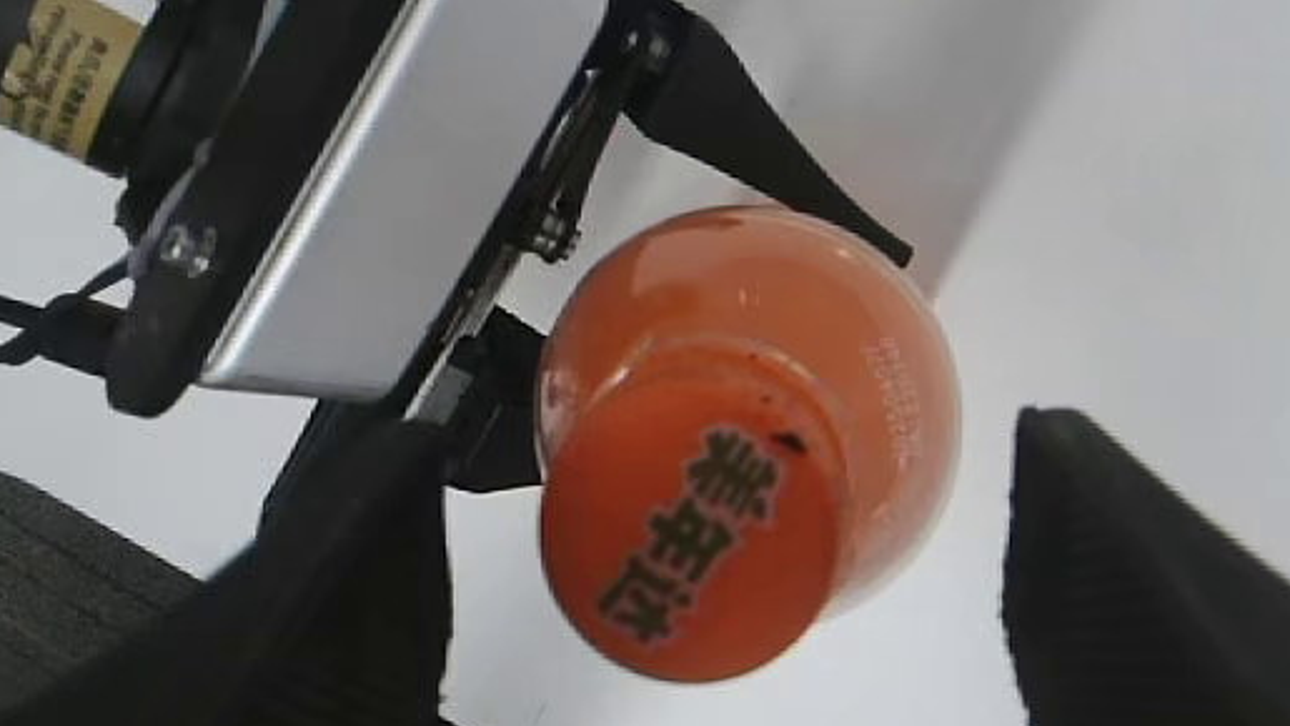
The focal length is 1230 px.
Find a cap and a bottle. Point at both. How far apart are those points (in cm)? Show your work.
Cap: pixel (692, 516), depth: about 11.5 cm
Bottle: pixel (752, 409), depth: about 11.6 cm
Gap in the image plane: about 1.1 cm
Depth gap = 11.6 - 11.5 = 0.1 cm
Total distance = sqrt(gap in the image plane^2 + depth gap^2) = sqrt(1.1^2 + 0.1^2) = 1.1 cm
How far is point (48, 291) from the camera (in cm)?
36.7
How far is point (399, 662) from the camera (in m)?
0.10
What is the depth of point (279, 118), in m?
0.15
